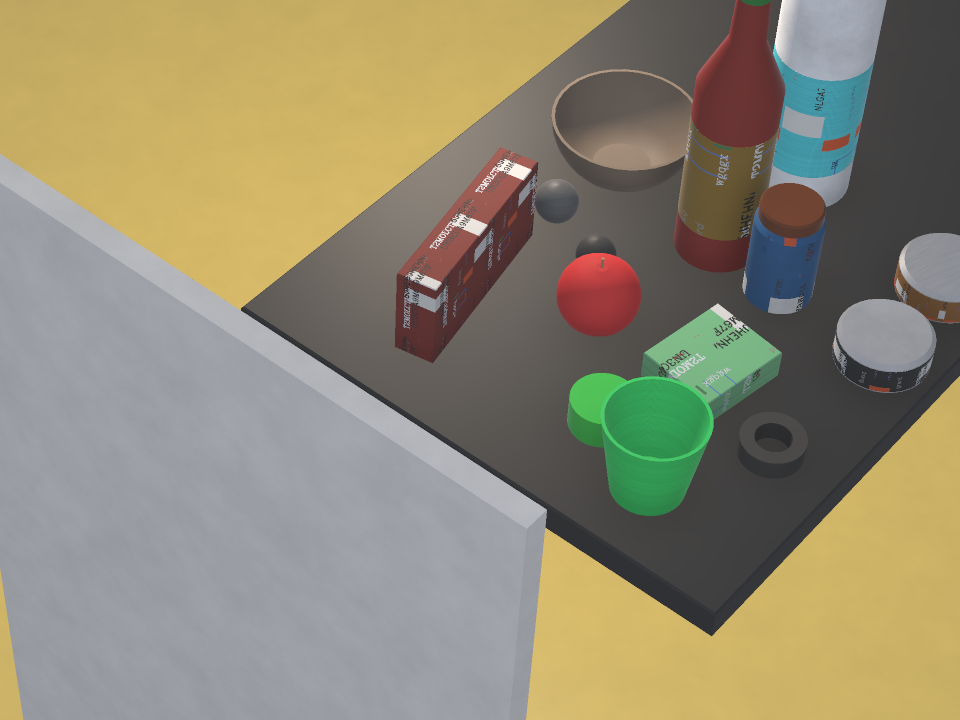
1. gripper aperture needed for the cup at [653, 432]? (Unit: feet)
0.3
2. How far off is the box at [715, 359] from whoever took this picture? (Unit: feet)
7.0
